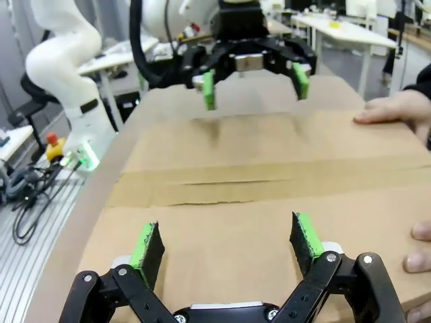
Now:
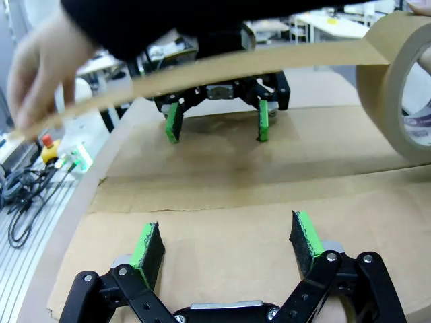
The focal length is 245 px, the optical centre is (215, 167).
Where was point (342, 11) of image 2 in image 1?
[344, 14]
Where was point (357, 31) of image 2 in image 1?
[359, 35]
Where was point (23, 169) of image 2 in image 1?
[28, 166]
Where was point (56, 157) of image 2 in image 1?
[62, 155]
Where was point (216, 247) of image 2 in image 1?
[234, 239]
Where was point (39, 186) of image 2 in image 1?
[44, 184]
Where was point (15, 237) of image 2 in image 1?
[20, 234]
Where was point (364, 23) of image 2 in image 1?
[366, 26]
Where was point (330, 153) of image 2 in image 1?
[335, 154]
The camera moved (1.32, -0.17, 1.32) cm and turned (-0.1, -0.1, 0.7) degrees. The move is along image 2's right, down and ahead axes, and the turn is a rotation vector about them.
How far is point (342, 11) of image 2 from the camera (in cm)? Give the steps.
In image 1: (344, 14)
Lens distortion: too large to triangulate
Estimated depth ~ 350.0 cm
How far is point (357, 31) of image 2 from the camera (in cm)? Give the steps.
In image 1: (359, 35)
Lens distortion: too large to triangulate
Estimated depth ~ 129.1 cm
